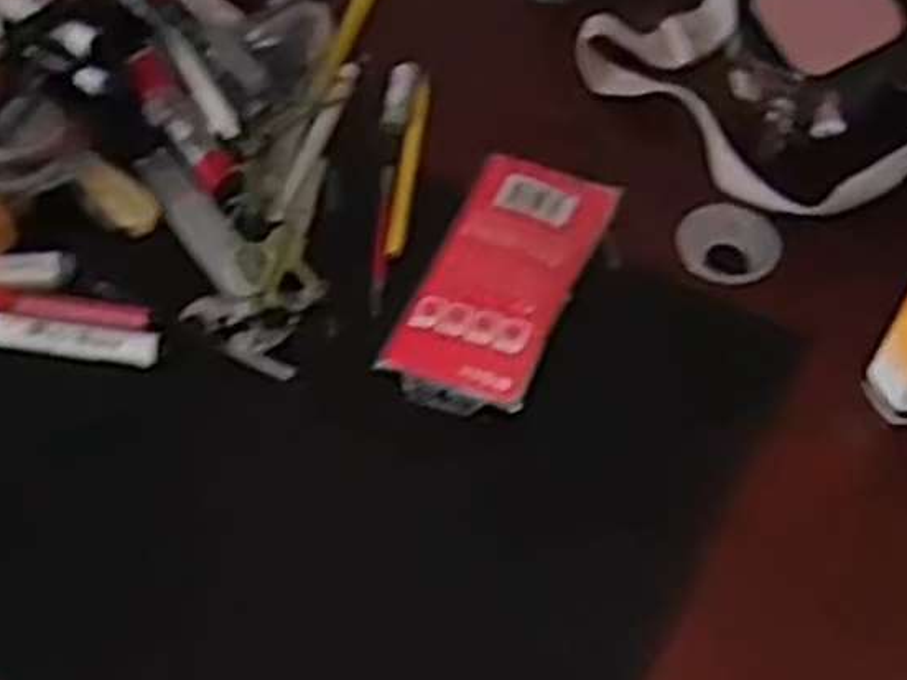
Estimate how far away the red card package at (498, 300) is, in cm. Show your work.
Edges: (556, 170), (438, 410)
Physical size across the view ≈ 14.9 cm
Size in pixels = √((556 − 438)² + (410 − 170)²) = 267 px
Focal length ≈ 1290 px
Depth = focal length × physical size ÷ size in pixels = 1290 × 14.9 ÷ 267 = 72.0 cm
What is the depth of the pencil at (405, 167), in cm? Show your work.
Edges: (426, 75), (391, 260)
Physical size across the view ≈ 11.1 cm
Size in pixels = √((426 − 391)² + (260 − 75)²) = 188 px
Depth = focal length × physical size ÷ size in pixels = 1290 × 11.1 ÷ 188 = 76.2 cm
